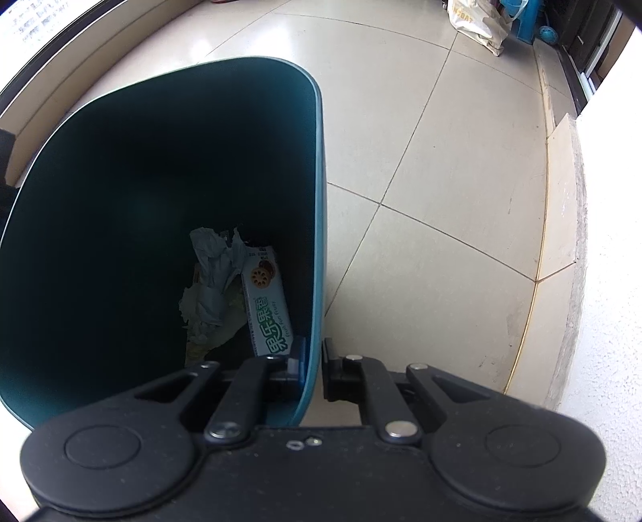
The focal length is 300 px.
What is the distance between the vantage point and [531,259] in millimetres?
384

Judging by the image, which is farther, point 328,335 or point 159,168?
point 328,335

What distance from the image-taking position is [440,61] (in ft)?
1.79

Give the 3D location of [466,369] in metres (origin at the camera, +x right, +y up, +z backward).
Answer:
(0.191, -0.125, -0.343)

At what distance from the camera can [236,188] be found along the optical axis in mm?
246

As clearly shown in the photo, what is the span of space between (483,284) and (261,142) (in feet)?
1.13

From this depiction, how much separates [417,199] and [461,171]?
10.9 centimetres

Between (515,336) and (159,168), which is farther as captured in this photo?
(515,336)

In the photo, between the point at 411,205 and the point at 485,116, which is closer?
the point at 411,205

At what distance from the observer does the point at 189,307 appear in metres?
0.35

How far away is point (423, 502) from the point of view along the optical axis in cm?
3.7

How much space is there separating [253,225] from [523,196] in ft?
1.47

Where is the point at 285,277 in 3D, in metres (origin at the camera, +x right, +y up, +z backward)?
(-0.041, -0.003, -0.341)

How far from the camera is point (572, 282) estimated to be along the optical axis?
271 millimetres

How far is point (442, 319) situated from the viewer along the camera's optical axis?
14.40 inches

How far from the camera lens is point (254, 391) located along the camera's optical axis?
0.251 feet

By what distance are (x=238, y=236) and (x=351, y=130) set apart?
0.967ft

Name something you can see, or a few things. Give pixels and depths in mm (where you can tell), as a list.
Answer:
- raised stone step (562, 240): 327 mm
- biscuit box (266, 301): 331 mm
- teal trash bin (316, 200)
